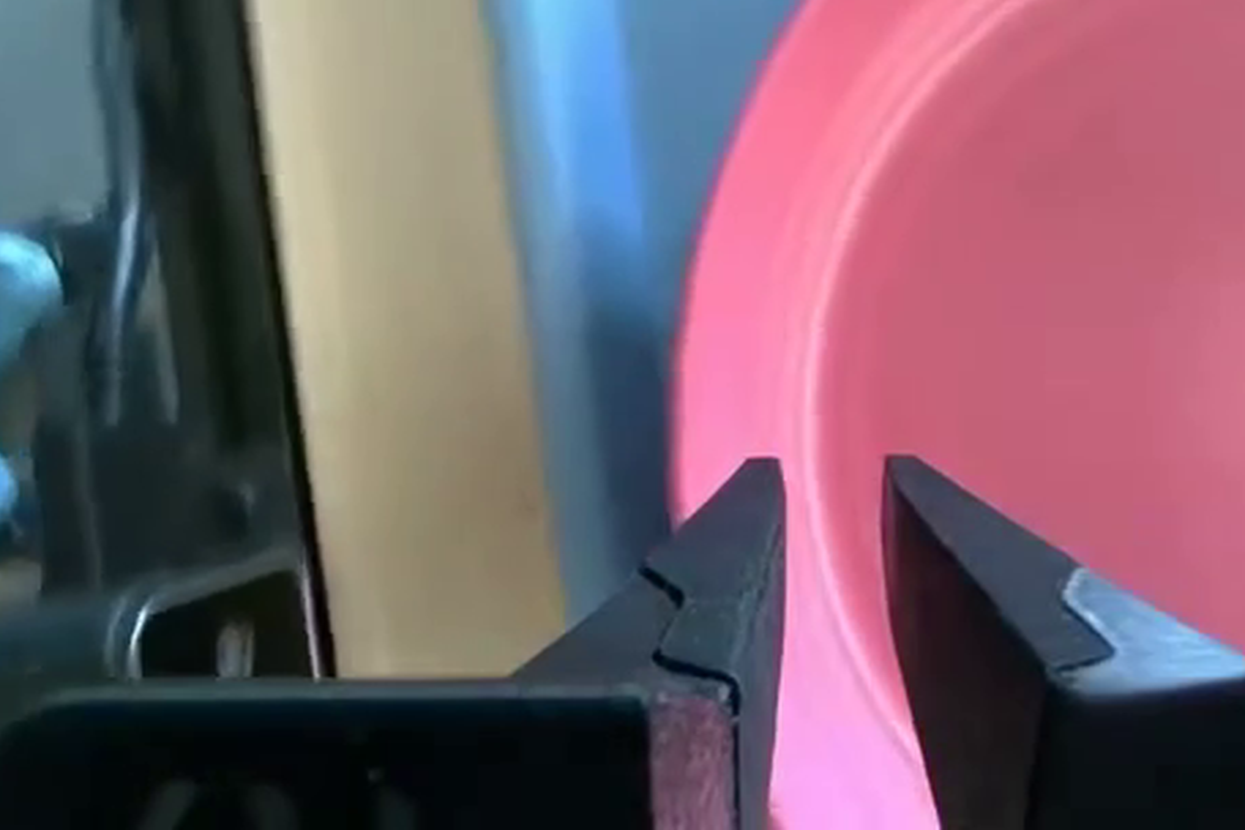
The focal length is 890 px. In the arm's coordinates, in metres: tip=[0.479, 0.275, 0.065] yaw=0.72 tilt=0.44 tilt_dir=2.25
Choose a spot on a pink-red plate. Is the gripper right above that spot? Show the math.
Pink-red plate: at (1156, 252)
Spot straight below the gripper: (811, 464)
Error right in the image: about 0.069 m
Error up in the image: about 0.041 m
Image right, in the arm's axes = (cos(yaw), sin(yaw)) = (cos(0.72), sin(0.72)) = (0.752, 0.659)
Image up, in the arm's axes = (-sin(yaw), cos(yaw)) = (-0.659, 0.752)
Move = error right * image right + error up * image up = 0.069 * (0.752, 0.659) + 0.041 * (-0.659, 0.752) = (0.025, 0.076) m
Target = tip + move = (0.479, 0.275) + (0.025, 0.076) = (0.504, 0.351) m
Distance to move = sqrt(0.025^2 + 0.076^2) = 0.080 m
Lined up (within 0.02 m)? 0.080 >= 0.02, so no
